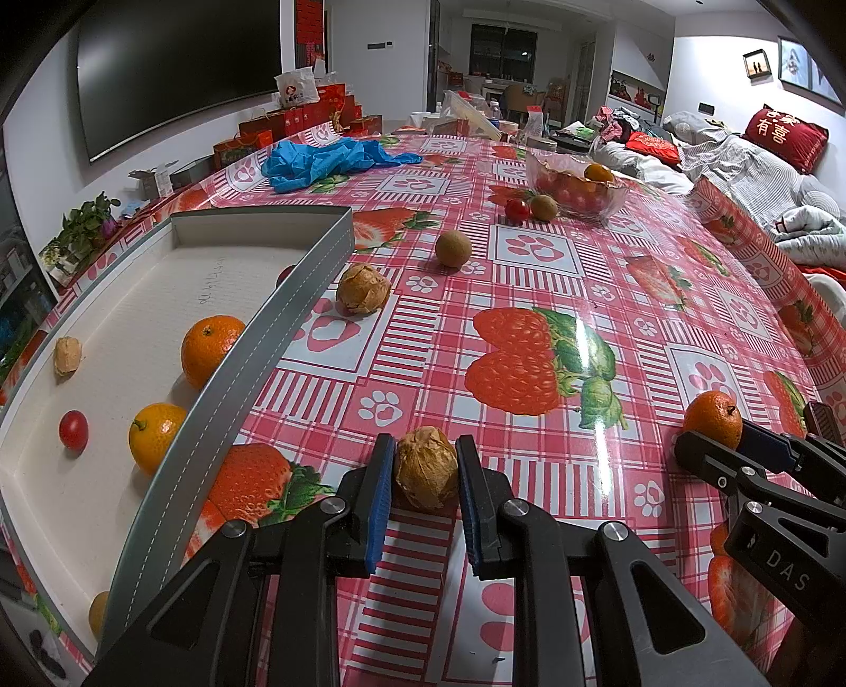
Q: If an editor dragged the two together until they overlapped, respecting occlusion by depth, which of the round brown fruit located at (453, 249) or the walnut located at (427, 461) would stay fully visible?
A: the walnut
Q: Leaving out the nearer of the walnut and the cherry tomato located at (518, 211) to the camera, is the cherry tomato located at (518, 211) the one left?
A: yes
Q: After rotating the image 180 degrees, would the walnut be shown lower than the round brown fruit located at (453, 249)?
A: no
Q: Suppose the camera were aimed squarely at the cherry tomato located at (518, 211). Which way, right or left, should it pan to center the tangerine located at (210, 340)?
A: left
